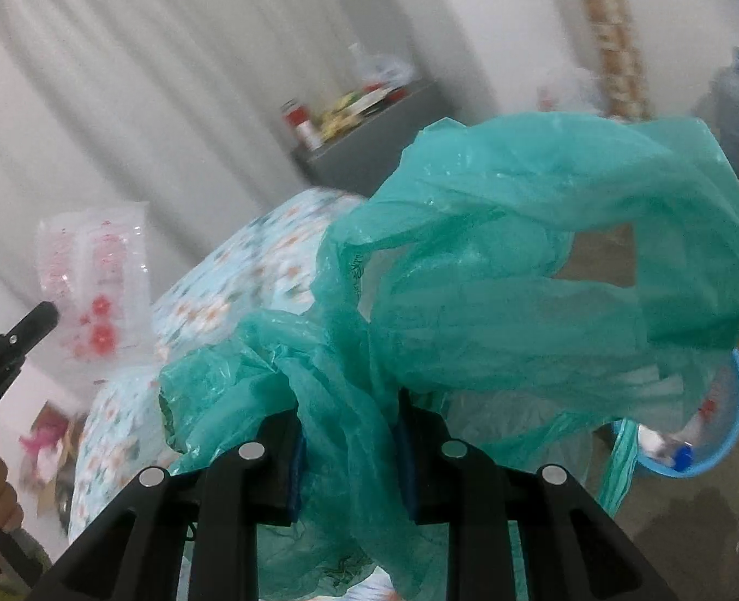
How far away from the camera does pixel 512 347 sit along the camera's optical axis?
97 mm

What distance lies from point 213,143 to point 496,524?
125.5cm

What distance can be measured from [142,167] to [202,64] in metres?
0.425

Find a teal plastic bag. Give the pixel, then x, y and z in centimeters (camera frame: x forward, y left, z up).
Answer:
(545,284), at (9.4, -5.4, 0.5)

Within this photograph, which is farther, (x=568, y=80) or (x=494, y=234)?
(x=568, y=80)

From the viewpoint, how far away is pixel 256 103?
39.02 inches

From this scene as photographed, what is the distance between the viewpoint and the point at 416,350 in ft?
0.327

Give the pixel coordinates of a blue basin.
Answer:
(709,438)

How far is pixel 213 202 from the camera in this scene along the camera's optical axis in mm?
1113

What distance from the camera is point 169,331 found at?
463mm

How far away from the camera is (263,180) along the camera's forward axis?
1.142 metres

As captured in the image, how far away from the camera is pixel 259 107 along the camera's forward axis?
1007mm

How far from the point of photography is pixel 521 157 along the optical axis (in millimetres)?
92

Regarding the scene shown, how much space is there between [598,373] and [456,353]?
54mm

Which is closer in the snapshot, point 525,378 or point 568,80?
point 525,378

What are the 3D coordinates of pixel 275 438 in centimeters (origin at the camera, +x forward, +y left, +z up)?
(7.9, 2.4, -3.6)

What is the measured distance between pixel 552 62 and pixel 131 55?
1.542 m

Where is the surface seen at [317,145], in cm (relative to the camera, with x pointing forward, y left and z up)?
(103.5, 17.0, 52.1)

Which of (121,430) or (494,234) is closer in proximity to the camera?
(494,234)
